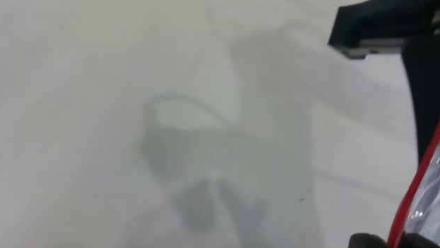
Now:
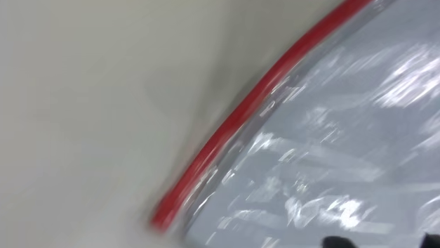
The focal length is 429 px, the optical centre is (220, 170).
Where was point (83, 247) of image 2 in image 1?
out of view
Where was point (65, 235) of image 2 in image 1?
out of view
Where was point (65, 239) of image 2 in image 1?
out of view
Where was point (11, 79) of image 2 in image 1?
out of view
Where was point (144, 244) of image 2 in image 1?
out of view
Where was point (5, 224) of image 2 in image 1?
out of view
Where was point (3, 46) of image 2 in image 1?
out of view
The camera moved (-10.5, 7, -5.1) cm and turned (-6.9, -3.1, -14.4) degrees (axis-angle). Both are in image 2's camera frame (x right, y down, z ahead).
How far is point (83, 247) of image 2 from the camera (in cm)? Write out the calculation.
Match in image 1: out of view, so can't triangulate
Depth by eye: about 21.5 cm
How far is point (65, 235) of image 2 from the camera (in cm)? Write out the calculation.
Match in image 1: out of view, so can't triangulate
Depth by eye: about 21.4 cm
